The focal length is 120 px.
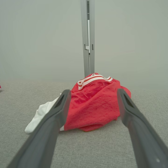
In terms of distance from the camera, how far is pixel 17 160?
2.07 inches

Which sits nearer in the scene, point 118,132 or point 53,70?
point 118,132

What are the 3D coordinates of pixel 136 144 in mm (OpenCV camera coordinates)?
(30, 35, 65)

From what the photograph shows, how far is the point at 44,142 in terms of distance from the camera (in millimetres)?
63

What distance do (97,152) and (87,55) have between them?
65.8 centimetres

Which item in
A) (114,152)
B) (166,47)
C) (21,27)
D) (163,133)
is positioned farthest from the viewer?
(21,27)

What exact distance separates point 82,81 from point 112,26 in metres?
0.537

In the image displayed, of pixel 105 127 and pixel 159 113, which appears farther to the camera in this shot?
pixel 159 113

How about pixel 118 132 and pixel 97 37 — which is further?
pixel 97 37

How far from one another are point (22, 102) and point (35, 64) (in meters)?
0.606

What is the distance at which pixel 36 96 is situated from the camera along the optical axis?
42.7 centimetres

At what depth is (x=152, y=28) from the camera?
2.068ft

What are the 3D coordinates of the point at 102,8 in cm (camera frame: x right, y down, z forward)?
(10.7, -44.0, 65.7)

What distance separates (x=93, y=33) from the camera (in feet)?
2.382

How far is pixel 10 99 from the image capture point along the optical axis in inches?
16.60

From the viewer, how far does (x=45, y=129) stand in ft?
0.228

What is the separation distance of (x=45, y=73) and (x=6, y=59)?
35.9cm

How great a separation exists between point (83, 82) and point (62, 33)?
1.956 feet

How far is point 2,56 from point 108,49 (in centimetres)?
87.8

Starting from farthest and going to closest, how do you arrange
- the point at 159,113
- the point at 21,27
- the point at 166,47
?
the point at 21,27, the point at 166,47, the point at 159,113

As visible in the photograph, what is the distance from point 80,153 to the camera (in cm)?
22.7

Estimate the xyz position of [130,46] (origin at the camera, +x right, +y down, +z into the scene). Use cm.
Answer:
(29.1, -23.1, 70.0)

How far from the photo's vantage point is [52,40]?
2.663ft
